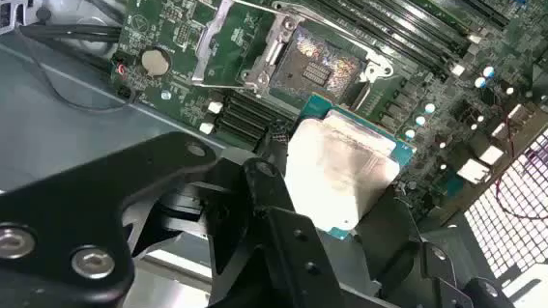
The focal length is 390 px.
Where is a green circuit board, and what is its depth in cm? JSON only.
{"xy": [442, 22], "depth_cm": 27.2}
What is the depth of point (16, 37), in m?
0.283
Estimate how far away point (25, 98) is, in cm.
25.7
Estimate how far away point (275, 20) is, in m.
0.267
